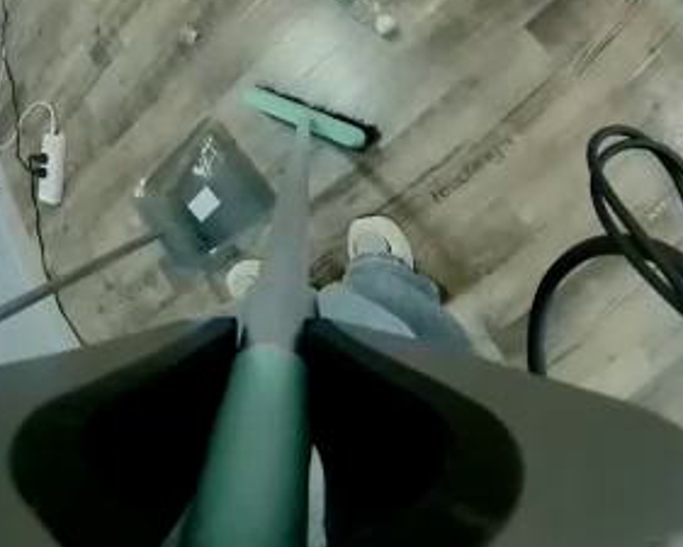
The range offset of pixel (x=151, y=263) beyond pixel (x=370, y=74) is 251 millimeters.
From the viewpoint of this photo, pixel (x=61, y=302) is 1064 millimeters away.
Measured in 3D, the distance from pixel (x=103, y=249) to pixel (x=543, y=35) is 1212 millimeters.
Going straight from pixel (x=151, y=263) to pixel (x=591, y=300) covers 1018 millimeters.
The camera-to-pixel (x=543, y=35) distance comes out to 578 millimeters.
